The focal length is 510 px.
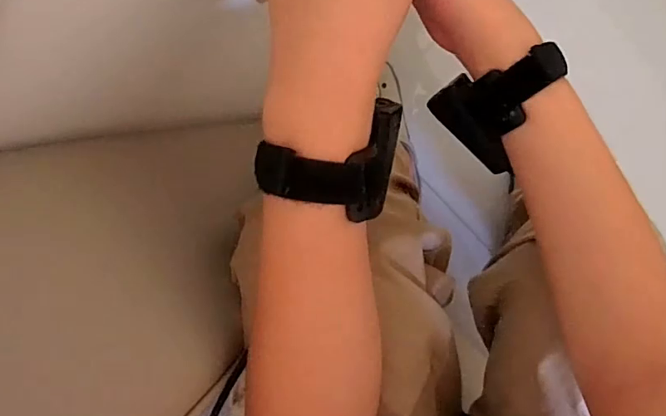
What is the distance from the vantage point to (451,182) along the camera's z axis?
0.871 metres

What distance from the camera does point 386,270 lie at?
335mm

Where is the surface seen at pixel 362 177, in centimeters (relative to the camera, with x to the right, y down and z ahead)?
(1.4, -1.5, 25.1)

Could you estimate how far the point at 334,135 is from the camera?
0.239 m

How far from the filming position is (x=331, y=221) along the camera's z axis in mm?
253

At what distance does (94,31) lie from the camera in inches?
9.74

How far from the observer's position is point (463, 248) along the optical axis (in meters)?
0.941

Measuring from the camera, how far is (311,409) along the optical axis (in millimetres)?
281

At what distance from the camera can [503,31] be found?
0.845ft

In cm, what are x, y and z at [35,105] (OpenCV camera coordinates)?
(-16.5, -5.3, 24.5)

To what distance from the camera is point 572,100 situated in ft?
0.862
